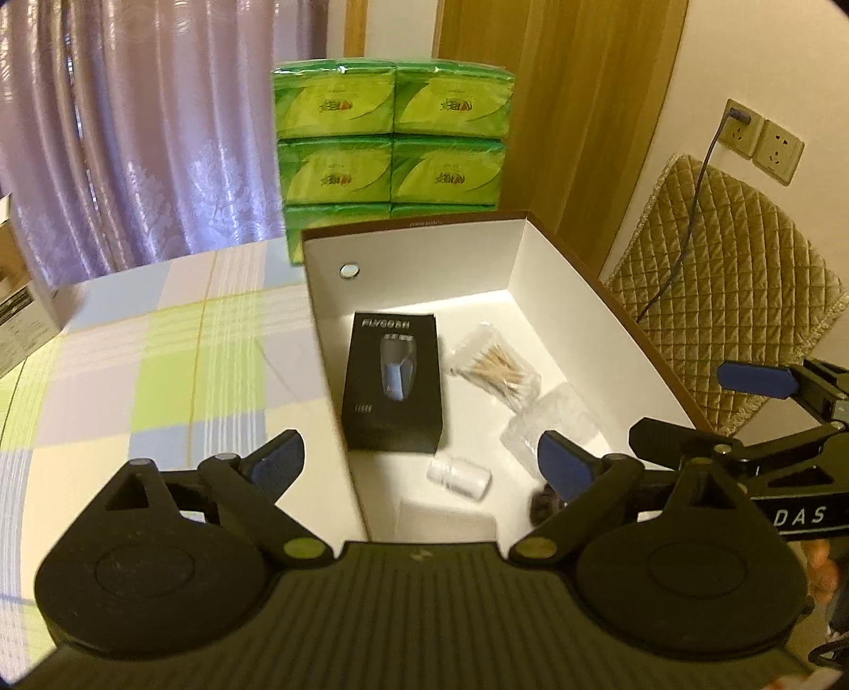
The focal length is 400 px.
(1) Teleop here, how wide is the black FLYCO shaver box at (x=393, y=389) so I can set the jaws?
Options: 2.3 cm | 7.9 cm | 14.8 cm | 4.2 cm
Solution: 7.9 cm
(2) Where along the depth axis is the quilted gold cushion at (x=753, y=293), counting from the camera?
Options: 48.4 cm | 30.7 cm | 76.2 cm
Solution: 48.4 cm
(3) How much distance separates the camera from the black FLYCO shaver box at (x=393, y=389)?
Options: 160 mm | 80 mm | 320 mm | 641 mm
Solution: 320 mm
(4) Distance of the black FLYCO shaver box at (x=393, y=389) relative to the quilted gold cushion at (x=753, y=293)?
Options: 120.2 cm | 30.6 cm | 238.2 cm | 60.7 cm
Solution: 60.7 cm
